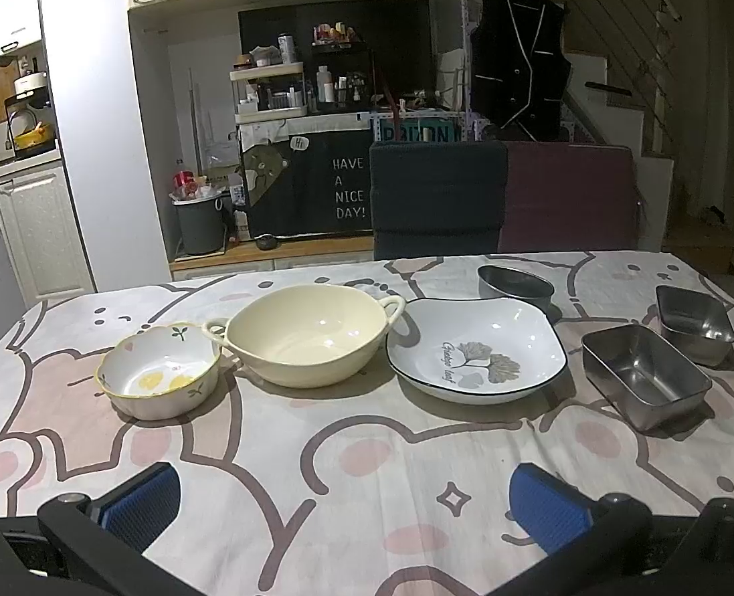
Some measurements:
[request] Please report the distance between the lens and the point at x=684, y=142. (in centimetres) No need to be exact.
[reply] Looks like 258 cm.
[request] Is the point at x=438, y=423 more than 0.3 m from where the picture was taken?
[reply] Yes
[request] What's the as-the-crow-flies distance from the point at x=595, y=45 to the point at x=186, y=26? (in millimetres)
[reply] Close to 2026 mm.
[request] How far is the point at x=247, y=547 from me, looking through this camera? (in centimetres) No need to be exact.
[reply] Around 34 cm.
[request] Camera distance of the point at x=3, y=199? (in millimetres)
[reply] About 2047 mm.
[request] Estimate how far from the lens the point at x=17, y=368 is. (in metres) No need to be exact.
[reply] 0.59 m.
